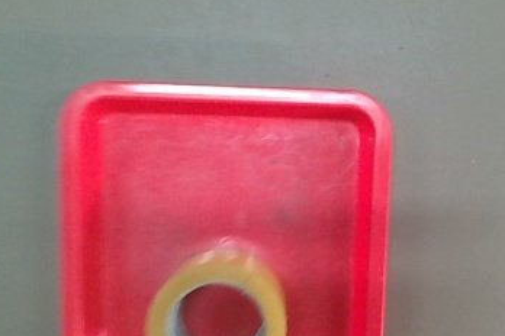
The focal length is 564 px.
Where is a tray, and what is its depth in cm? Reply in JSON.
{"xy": [101, 194], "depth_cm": 47.2}
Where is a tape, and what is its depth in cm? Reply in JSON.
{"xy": [279, 331], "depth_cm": 46.3}
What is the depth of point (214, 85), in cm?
47.3
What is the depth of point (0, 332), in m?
0.48
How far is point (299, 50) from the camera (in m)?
0.48
